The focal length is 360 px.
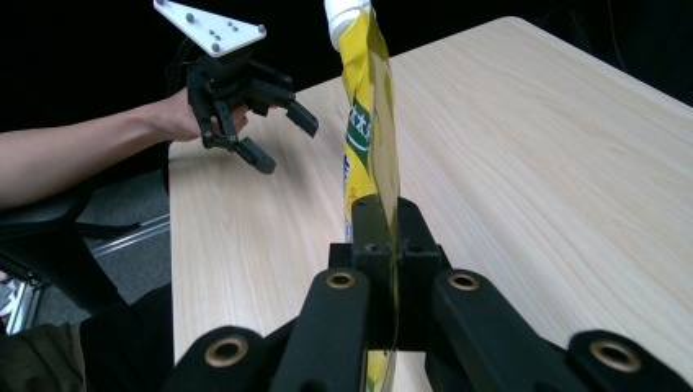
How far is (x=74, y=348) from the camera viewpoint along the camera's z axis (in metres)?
0.426

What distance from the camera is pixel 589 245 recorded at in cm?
31.3

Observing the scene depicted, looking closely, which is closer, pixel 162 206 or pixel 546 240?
pixel 546 240

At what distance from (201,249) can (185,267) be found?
25mm

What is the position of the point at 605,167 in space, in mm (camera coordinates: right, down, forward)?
(266, -29, 362)

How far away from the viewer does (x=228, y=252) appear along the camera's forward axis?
1.269 feet

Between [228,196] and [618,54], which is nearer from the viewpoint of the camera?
[228,196]

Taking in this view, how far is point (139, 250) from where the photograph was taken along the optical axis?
129.1 cm

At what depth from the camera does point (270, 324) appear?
324 millimetres

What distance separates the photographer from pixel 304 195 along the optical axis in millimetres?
419

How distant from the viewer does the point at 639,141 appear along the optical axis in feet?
1.232

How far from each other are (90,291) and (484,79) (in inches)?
27.32

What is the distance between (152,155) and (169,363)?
1035mm

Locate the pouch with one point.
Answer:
(370, 123)

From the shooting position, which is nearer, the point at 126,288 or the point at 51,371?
the point at 51,371

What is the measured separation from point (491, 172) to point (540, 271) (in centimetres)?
12.2

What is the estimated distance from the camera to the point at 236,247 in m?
0.389

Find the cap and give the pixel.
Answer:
[344,15]

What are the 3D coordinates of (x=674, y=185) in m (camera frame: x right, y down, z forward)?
(0.312, -0.010, 0.335)
